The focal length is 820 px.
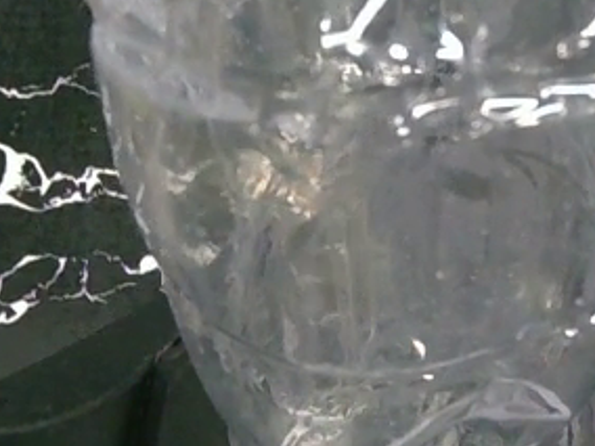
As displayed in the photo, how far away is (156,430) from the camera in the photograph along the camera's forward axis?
8.8 centimetres

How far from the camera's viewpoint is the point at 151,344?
9.6 centimetres

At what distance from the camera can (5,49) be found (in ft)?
1.071

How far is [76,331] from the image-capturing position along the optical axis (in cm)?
36.2

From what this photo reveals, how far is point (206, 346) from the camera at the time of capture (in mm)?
100

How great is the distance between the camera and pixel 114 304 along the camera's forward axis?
1.175 ft

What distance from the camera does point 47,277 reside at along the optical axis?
354 millimetres

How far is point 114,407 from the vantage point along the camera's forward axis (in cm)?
8.0
